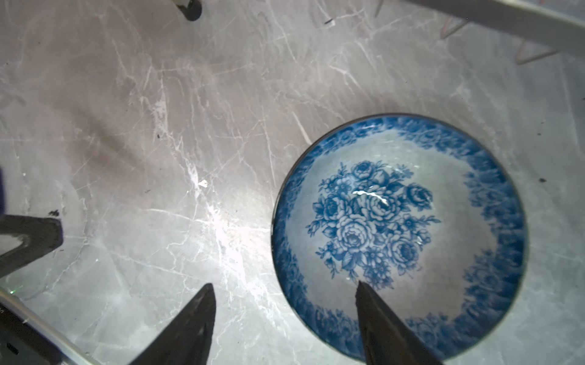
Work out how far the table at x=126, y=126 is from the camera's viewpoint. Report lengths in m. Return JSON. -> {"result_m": 0.178}
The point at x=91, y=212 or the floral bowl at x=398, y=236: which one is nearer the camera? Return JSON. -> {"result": "floral bowl at x=398, y=236"}
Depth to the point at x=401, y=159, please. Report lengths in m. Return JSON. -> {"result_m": 0.125}
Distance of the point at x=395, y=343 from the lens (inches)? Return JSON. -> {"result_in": 2.4}
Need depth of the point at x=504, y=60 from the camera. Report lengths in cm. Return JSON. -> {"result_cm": 13.8}
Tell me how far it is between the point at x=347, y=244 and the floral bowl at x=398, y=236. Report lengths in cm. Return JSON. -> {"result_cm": 3.4}
